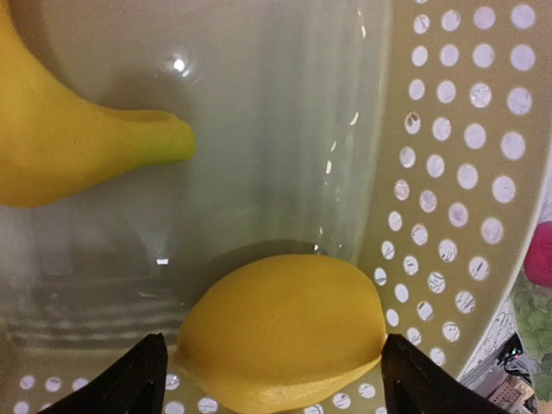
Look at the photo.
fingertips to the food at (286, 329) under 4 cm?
Yes.
